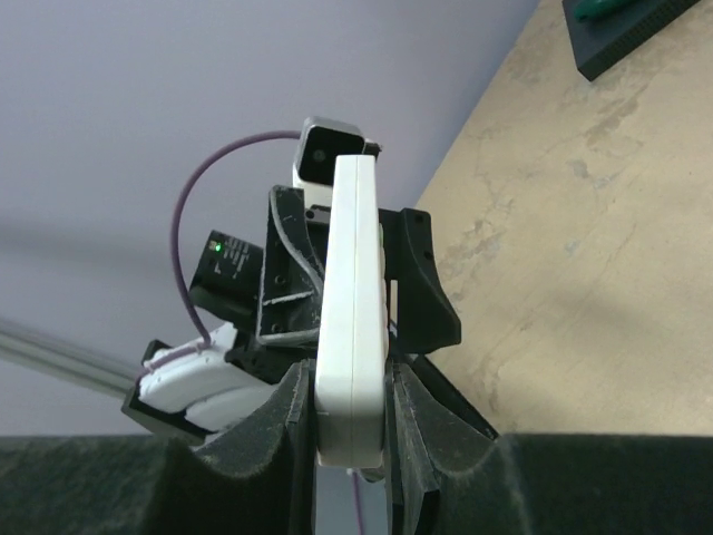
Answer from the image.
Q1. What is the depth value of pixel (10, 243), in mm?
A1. Depth: 634 mm.

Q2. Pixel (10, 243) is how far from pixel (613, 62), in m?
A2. It's about 0.766 m.

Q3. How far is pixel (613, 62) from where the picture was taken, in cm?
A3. 52.0 cm, roughly.

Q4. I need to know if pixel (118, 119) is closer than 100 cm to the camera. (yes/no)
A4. yes

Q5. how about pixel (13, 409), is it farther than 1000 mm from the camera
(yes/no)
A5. no

